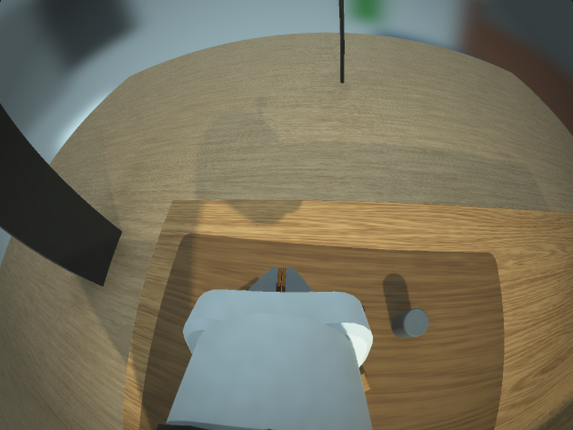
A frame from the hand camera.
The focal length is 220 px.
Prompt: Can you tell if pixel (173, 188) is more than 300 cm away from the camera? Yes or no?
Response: no

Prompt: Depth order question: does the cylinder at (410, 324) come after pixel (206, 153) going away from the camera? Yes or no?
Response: no

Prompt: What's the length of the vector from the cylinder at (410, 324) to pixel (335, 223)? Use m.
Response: 0.165

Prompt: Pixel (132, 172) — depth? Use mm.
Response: 1457

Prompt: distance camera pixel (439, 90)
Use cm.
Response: 164.0

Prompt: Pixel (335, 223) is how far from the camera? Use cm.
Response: 30.0

